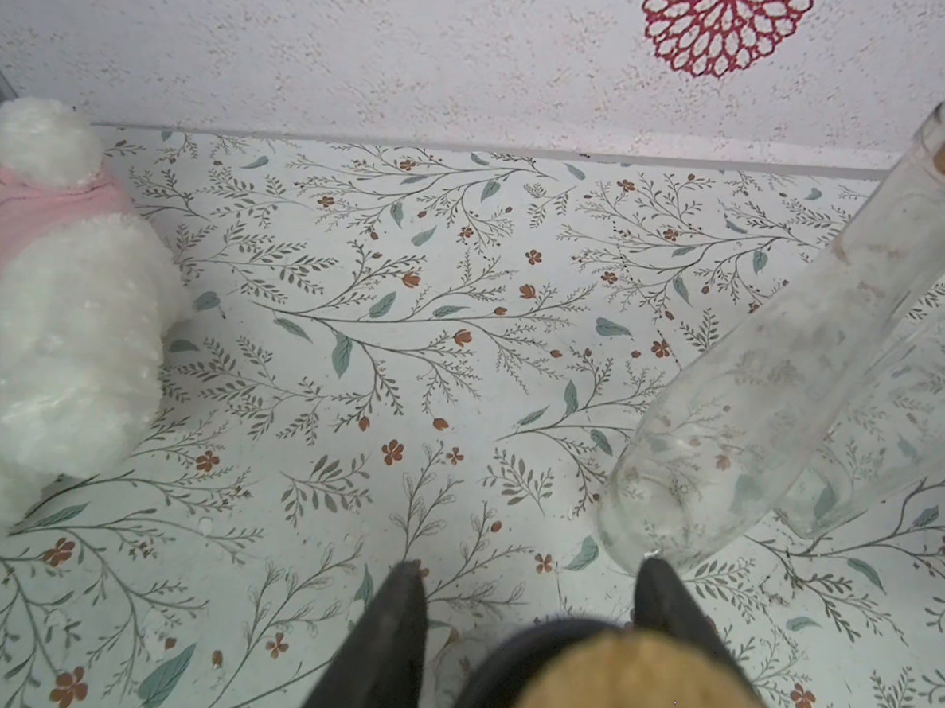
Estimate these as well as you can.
- lateral correction for the corked bottle seen at x=730, y=429: right
- distance camera to the plush toy: 281 mm
- fingertips to the corked bottle seen at x=730, y=429 along approach axis: 119 mm
- left or right the plush toy: left
